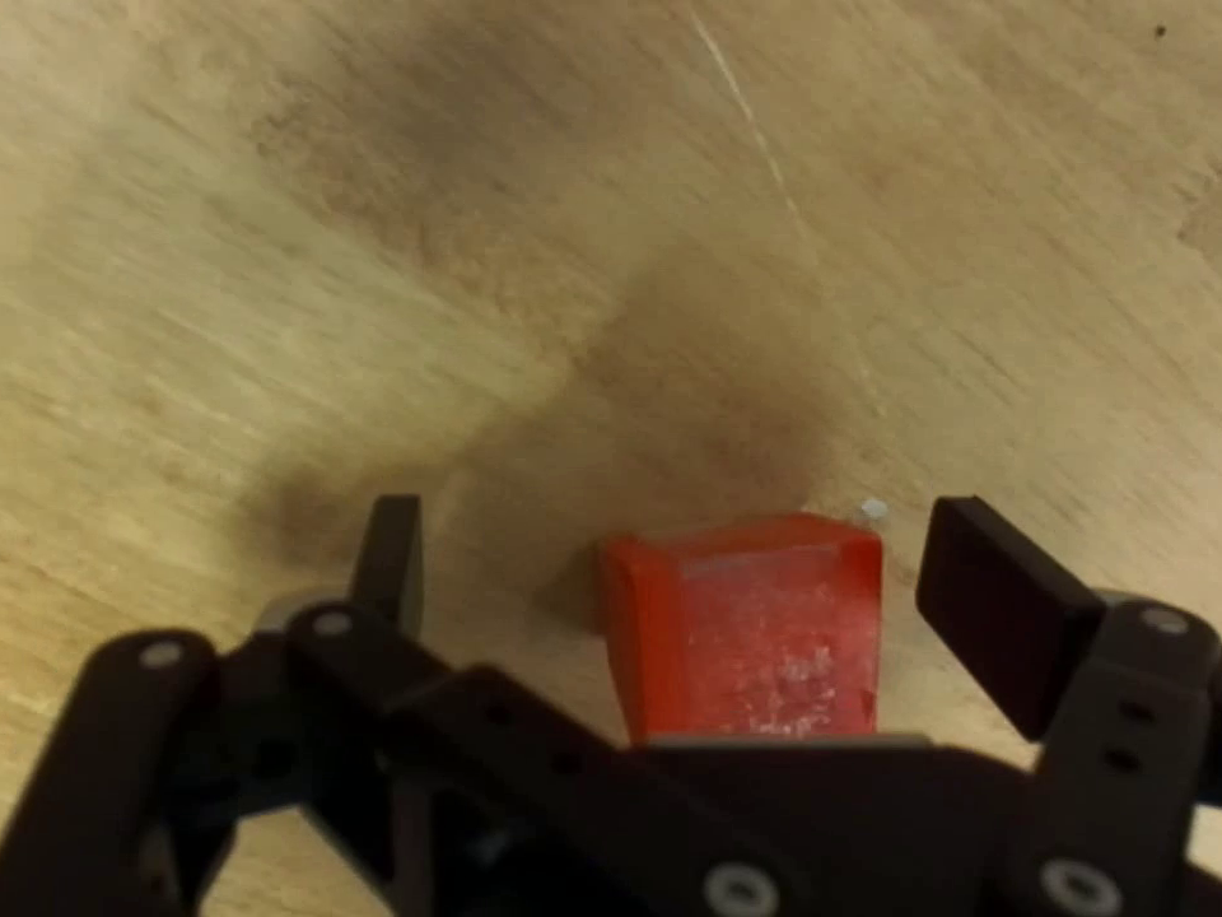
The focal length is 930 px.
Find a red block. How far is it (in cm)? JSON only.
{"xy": [752, 624], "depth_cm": 15.0}
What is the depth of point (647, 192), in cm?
15.5
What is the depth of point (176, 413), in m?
0.161
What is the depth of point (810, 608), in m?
0.151
